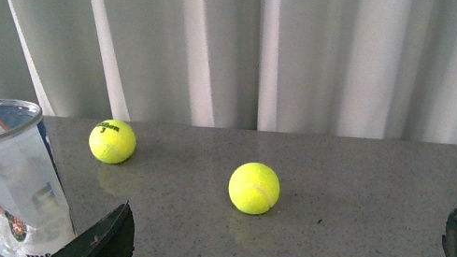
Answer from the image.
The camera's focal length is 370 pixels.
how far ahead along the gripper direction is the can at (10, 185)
Roughly 13.1 cm
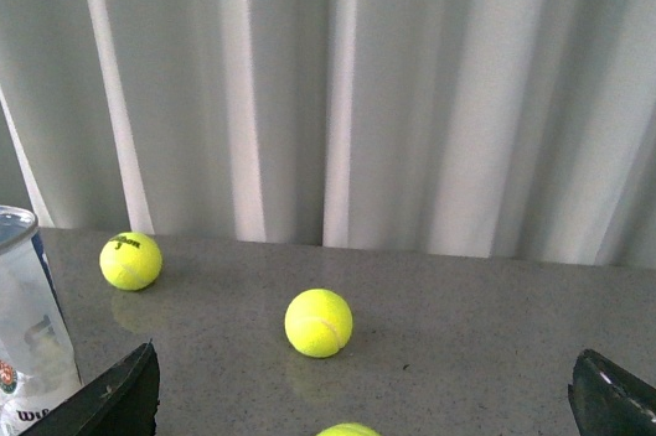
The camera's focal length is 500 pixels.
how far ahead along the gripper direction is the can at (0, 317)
Roughly 13.3 cm
